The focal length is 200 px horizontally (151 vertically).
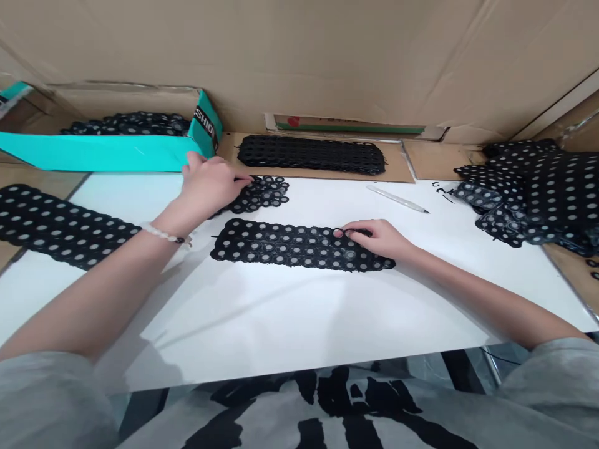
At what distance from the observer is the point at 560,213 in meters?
0.295

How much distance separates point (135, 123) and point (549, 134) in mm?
930

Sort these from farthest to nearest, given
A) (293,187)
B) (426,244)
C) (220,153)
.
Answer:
(220,153)
(293,187)
(426,244)

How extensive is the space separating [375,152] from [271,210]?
0.294m

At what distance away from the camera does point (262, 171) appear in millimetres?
435

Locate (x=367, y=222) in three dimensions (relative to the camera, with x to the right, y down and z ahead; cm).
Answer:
(10.8, -0.4, 30.6)

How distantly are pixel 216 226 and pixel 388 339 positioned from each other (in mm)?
347

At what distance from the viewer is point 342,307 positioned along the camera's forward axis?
283 millimetres

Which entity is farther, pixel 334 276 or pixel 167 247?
pixel 334 276

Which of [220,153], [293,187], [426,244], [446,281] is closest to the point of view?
[446,281]

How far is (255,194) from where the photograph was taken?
393mm

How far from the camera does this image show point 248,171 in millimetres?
436

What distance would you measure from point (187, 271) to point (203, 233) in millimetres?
81

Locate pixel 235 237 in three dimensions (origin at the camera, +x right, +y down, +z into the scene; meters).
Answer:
(-0.103, 0.029, 0.355)

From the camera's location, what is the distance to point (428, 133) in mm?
513

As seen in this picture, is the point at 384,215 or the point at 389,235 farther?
the point at 384,215

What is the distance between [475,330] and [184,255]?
1.510 feet

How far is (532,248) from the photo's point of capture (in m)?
0.330

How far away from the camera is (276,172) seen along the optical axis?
1.425 ft

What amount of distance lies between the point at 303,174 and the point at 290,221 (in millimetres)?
150

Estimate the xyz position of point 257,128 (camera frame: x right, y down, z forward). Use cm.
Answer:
(-9.5, -30.1, 49.1)

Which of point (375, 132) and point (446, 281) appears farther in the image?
point (375, 132)

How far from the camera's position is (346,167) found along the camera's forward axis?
41.7 cm
